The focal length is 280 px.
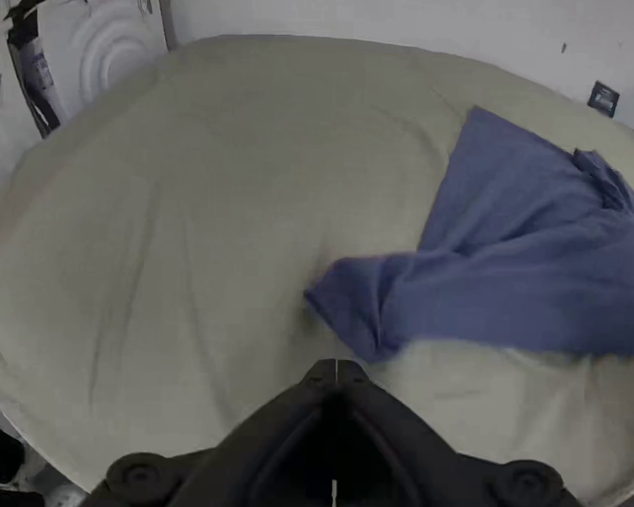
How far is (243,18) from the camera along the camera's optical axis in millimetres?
826

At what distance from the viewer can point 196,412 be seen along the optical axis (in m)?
0.156

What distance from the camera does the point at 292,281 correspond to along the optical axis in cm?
20.7

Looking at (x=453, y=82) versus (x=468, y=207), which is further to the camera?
(x=453, y=82)

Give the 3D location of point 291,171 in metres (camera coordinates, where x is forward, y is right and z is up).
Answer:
(0.280, -0.027, 0.084)

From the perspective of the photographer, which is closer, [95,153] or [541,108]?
[95,153]

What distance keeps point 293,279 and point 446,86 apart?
52.5cm

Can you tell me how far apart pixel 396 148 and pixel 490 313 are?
21.3 centimetres

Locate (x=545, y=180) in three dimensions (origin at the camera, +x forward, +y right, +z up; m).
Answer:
(0.264, 0.280, 0.090)

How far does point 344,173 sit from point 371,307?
0.147 meters

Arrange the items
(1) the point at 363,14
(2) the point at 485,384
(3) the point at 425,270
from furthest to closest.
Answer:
(1) the point at 363,14
(3) the point at 425,270
(2) the point at 485,384

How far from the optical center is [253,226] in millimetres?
239

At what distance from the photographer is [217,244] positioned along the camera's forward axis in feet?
0.754

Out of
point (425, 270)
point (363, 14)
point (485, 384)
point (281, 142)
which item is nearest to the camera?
point (485, 384)

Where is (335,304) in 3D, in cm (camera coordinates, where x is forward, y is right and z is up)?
(19.5, 1.3, -3.6)

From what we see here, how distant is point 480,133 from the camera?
33.2 centimetres

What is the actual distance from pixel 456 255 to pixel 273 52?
689 millimetres

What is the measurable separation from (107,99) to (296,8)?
28.93 inches

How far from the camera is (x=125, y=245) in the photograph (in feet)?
0.779

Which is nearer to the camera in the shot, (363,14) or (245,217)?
(245,217)

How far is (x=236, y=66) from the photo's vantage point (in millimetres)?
531

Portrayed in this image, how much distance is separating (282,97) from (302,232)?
0.280m

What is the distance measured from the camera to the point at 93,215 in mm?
263
